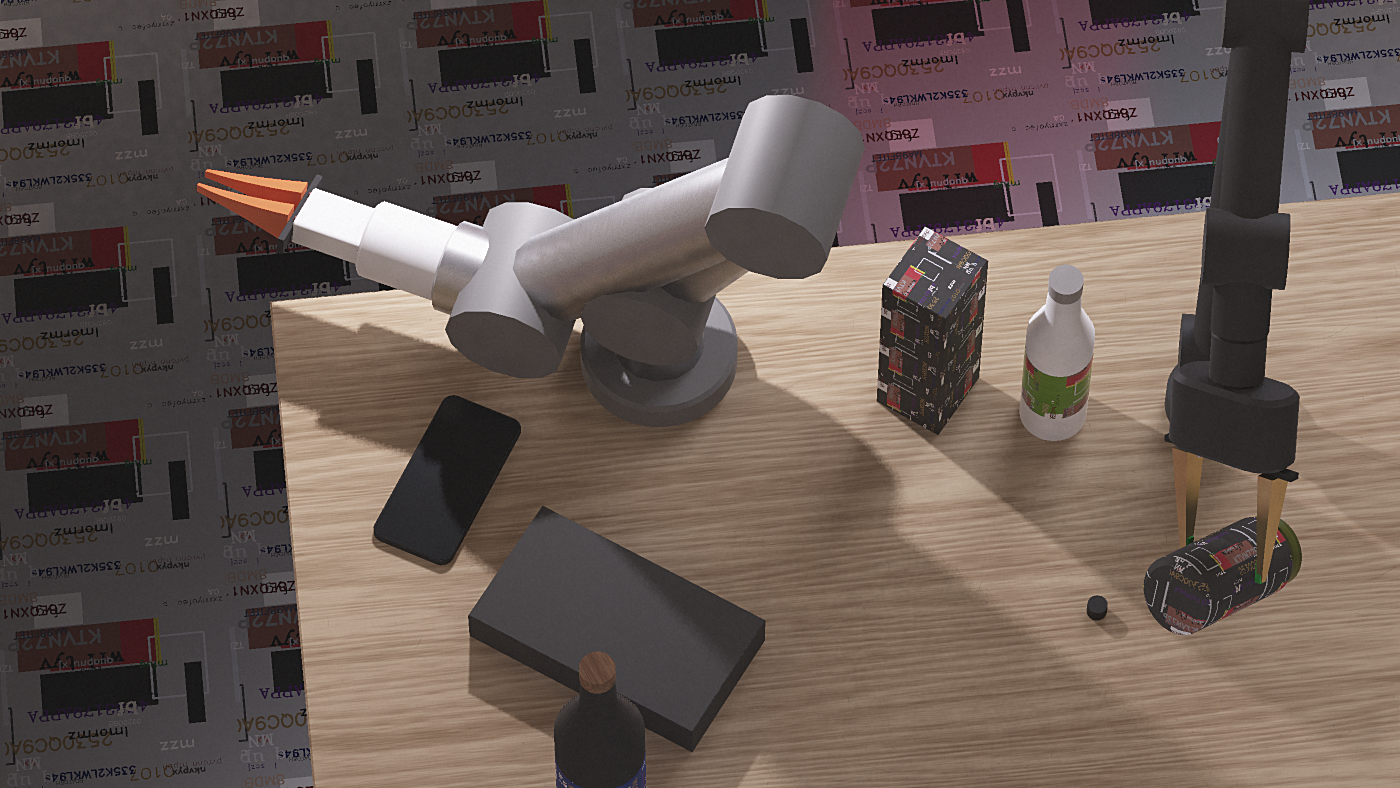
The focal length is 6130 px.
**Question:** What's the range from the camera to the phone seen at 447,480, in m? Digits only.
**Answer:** 5.42

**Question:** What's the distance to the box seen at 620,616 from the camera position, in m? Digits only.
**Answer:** 5.32

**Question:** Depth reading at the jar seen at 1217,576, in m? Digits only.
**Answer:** 4.94

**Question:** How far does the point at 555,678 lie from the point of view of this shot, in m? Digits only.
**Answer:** 5.33

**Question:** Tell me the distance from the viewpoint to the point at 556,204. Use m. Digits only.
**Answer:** 6.67

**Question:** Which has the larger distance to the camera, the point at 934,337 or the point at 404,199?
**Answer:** point at 404,199

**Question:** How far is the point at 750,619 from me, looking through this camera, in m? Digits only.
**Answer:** 5.32

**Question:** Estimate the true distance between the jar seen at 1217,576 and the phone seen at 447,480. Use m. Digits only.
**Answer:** 0.81

